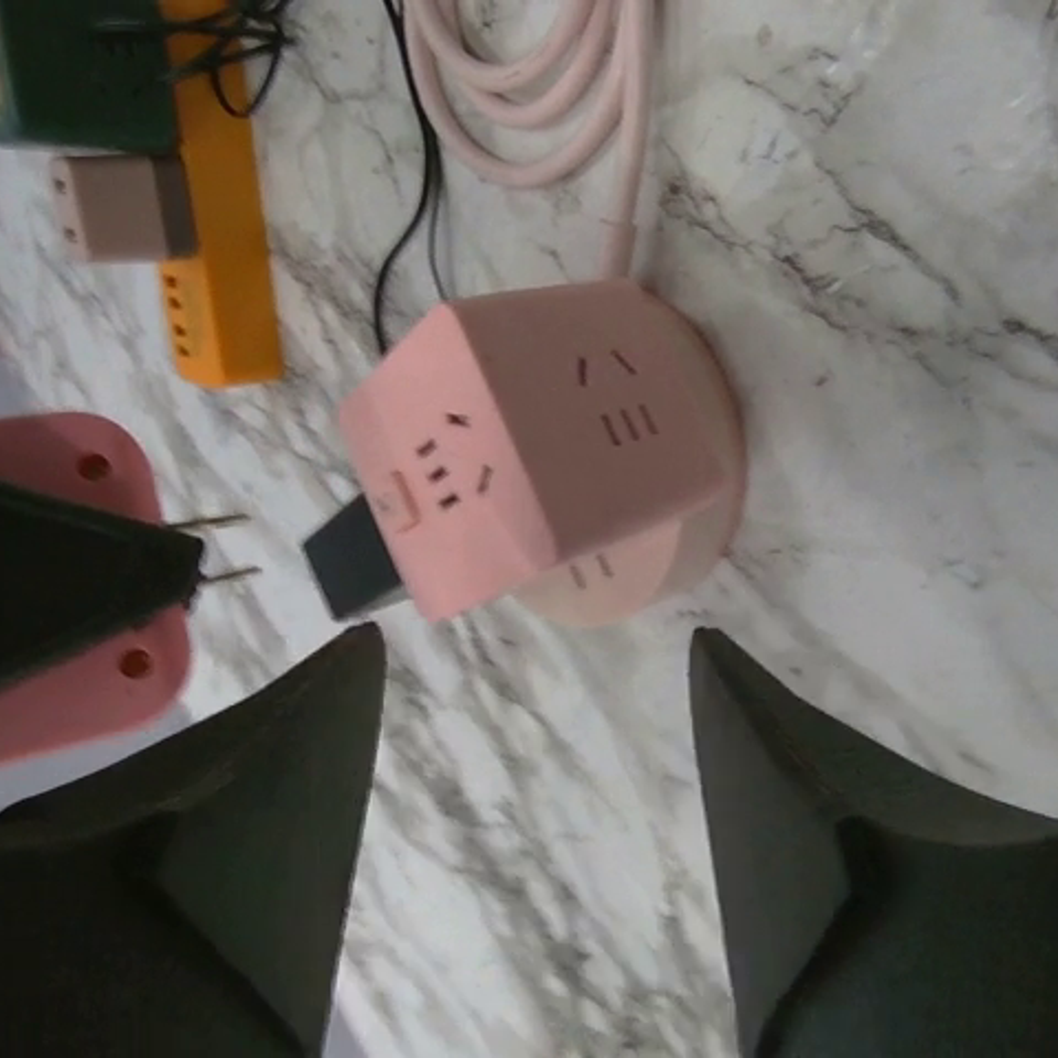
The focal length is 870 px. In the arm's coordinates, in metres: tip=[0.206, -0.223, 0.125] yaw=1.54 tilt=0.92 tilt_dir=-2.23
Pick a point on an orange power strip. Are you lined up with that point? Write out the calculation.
Orange power strip: pixel (219, 292)
Going straight down, the gripper lands at: (860, 501)
Offset right in the image ≈ -0.289 m
Offset up in the image ≈ 0.030 m
Image right, in the arm's axes = (cos(yaw), sin(yaw)) = (cos(1.54), sin(1.54)) = (0.031, 1.000)
Image up, in the arm's axes = (-sin(yaw), cos(yaw)) = (-1.000, 0.031)
Move = offset right · image right + offset up · image up = -0.289 · (0.031, 1.000) + 0.030 · (-1.000, 0.031) = (-0.039, -0.288) m
Target = tip + move = (0.206, -0.223) + (-0.039, -0.288) = (0.167, -0.511) m
Distance to move = √((-0.039)² + (-0.288)²) = 0.291 m
Lined up (within 0.02 m)? 0.291 ≥ 0.02, so no
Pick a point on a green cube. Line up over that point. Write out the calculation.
Green cube: pixel (56, 82)
Going straight down, the gripper lands at: (860, 501)
Offset right in the image ≈ -0.280 m
Offset up in the image ≈ 0.108 m
Image right, in the arm's axes = (cos(yaw), sin(yaw)) = (cos(1.54), sin(1.54)) = (0.031, 1.000)
Image up, in the arm's axes = (-sin(yaw), cos(yaw)) = (-1.000, 0.031)
Move = offset right · image right + offset up · image up = -0.280 · (0.031, 1.000) + 0.108 · (-1.000, 0.031) = (-0.117, -0.277) m
Target = tip + move = (0.206, -0.223) + (-0.117, -0.277) = (0.089, -0.500) m
Distance to move = √((-0.117)² + (-0.277)²) = 0.301 m
Already lined up (within 0.02 m)? 0.301 ≥ 0.02, so no
